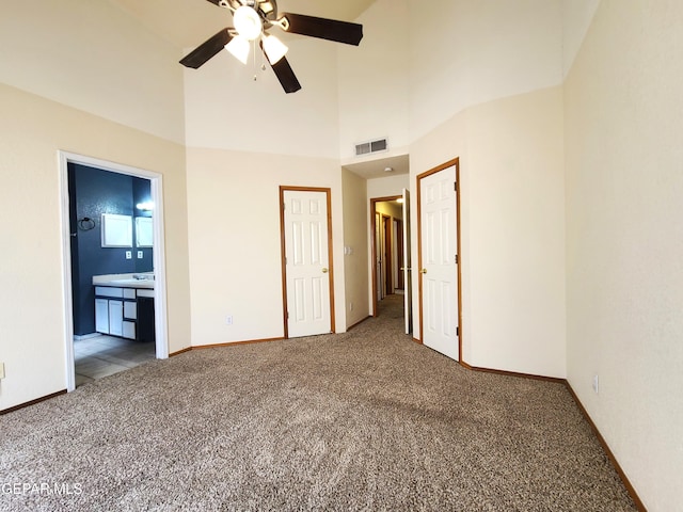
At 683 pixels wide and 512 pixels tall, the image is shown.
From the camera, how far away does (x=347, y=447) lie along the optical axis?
1747 millimetres

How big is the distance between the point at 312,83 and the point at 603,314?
403 centimetres

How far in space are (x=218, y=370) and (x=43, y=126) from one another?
259cm

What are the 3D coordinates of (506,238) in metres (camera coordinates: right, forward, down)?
(1.49, 2.67, -0.16)

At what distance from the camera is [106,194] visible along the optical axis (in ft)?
14.9

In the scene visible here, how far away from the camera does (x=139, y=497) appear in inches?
55.8

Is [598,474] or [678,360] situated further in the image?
[598,474]

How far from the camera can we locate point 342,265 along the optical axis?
422 cm

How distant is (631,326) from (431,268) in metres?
2.07

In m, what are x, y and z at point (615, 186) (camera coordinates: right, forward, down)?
(1.49, 1.60, -0.38)

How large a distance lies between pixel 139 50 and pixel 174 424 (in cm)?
368

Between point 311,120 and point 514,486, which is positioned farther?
point 311,120

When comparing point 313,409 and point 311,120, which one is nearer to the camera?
point 313,409

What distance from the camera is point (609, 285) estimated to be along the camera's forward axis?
1679mm

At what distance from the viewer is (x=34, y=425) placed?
2074 mm

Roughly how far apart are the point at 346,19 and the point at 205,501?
16.9 ft

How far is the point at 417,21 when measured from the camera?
3.41 metres

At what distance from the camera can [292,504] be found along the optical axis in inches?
53.6

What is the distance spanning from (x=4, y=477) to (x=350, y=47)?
16.8ft

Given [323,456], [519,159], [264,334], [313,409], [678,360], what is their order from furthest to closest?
1. [264,334]
2. [519,159]
3. [313,409]
4. [323,456]
5. [678,360]

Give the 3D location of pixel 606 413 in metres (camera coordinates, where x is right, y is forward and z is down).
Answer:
(1.52, 1.70, 0.91)

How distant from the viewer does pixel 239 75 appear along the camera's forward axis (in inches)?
147

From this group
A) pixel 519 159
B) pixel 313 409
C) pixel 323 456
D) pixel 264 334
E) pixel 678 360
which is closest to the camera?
pixel 678 360
